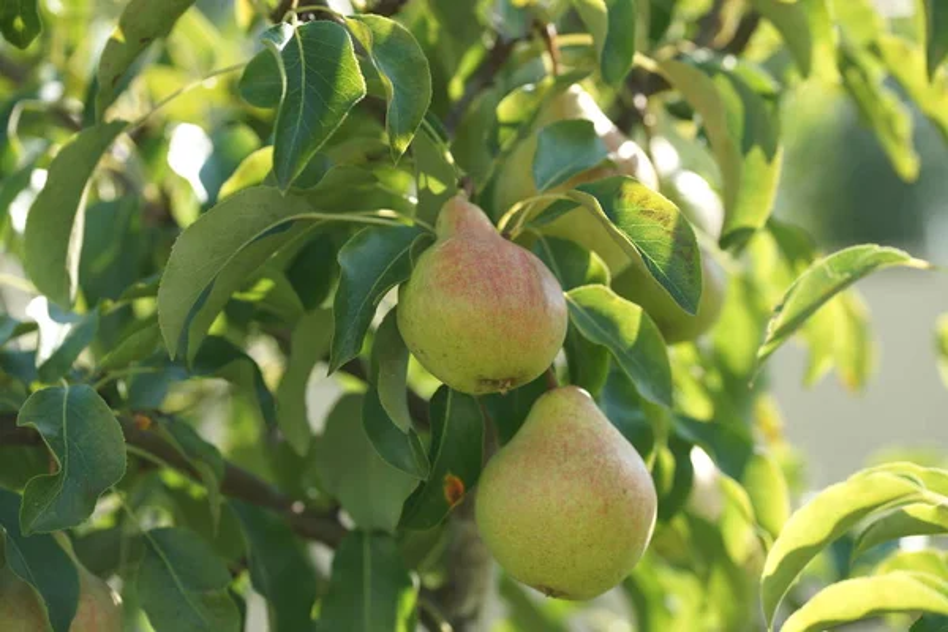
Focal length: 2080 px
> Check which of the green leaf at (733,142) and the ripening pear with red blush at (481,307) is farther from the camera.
green leaf
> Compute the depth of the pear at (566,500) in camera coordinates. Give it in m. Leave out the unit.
0.805
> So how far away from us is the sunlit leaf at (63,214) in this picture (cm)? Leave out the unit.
91.8
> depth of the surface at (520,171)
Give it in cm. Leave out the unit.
88.8
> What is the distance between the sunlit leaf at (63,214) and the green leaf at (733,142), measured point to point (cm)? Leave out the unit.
31.1
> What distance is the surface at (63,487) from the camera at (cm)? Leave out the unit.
79.9
